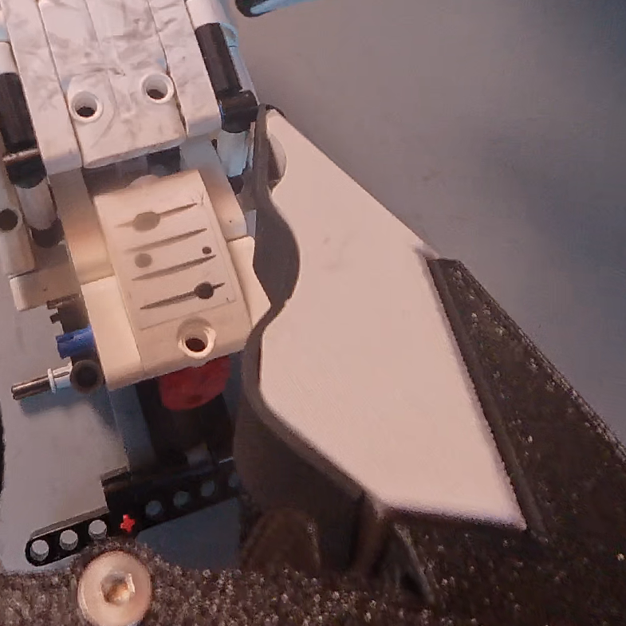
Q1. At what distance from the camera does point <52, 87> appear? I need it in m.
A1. Seen from the camera, point <52, 87> lies at a depth of 0.121 meters.

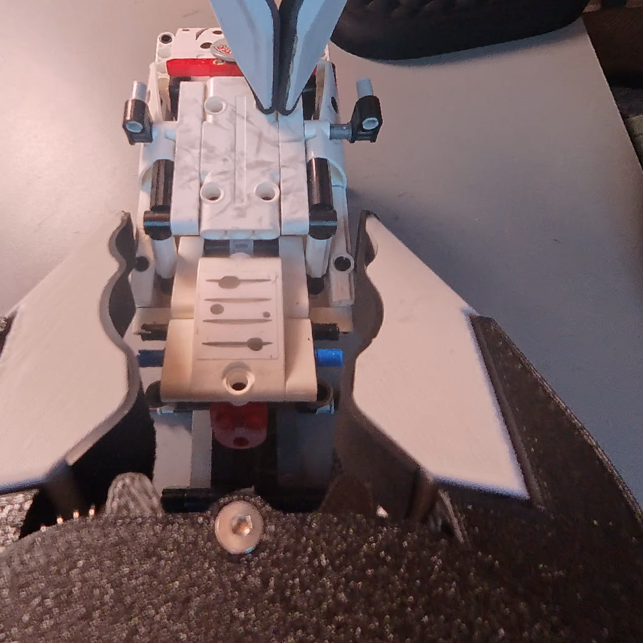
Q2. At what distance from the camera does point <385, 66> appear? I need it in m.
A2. Seen from the camera, point <385, 66> lies at a depth of 0.256 meters.

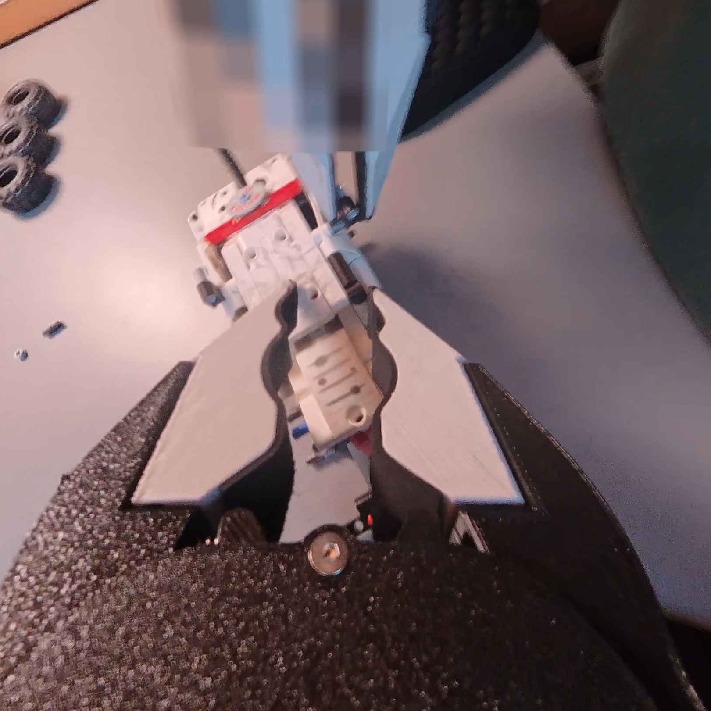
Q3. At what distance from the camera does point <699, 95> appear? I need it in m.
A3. Seen from the camera, point <699, 95> lies at a depth of 0.164 meters.

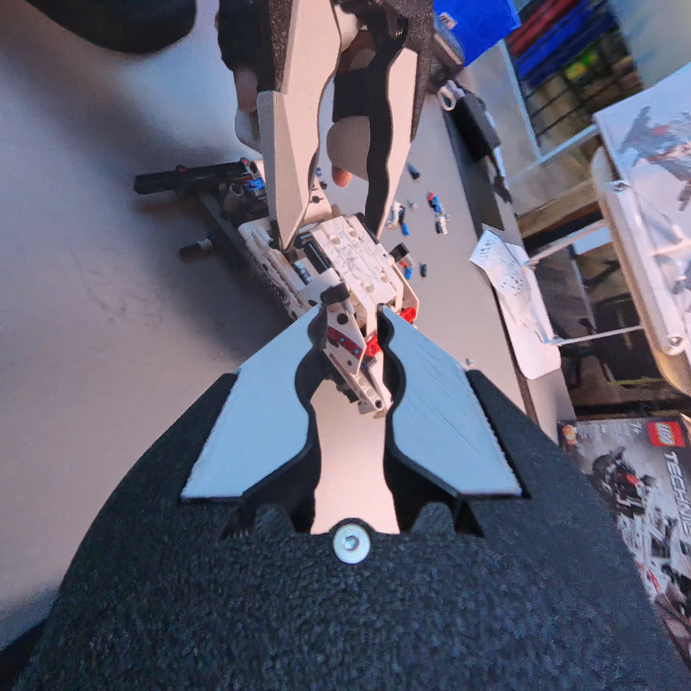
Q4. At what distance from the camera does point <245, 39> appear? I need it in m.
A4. Seen from the camera, point <245, 39> lies at a depth of 0.139 meters.

